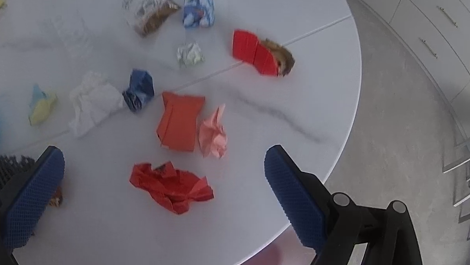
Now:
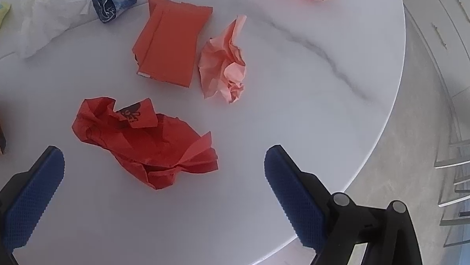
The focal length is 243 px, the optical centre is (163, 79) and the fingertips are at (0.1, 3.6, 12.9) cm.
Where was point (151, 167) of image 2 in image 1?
[174, 198]
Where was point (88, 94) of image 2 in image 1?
[133, 161]
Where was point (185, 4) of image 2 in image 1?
[187, 96]
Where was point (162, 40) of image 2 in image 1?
[174, 124]
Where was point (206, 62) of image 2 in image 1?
[203, 135]
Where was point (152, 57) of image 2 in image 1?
[169, 136]
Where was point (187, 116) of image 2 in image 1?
[193, 169]
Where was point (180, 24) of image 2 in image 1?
[184, 112]
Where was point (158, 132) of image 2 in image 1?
[177, 179]
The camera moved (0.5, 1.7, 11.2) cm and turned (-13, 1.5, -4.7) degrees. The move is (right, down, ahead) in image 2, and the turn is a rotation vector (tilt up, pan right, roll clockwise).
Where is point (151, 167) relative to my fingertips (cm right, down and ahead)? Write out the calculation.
Match in image 1: (174, 198)
Lens distortion: too large to triangulate
Estimated depth ~ 14.1 cm
Right of the camera ~ -0.7 cm
Down from the camera ~ 5.3 cm
From the fingertips = (right, down, depth) - fingertips = (-0.7, 5.3, 14.1) - (0.1, 3.6, 12.9) = (-0.8, 1.7, 1.2) cm
If I closed now, would that point be between the fingertips? no
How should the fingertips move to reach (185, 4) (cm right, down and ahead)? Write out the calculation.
Match in image 1: (187, 96)
Lens distortion: too large to triangulate
Estimated depth ~ 19.9 cm
Right of the camera ~ 1.8 cm
Down from the camera ~ -6.4 cm
From the fingertips = (right, down, depth) - fingertips = (1.8, -6.4, 19.9) - (0.1, 3.6, 12.9) = (1.7, -10.0, 7.0) cm
If I closed now, would that point be between the fingertips? no
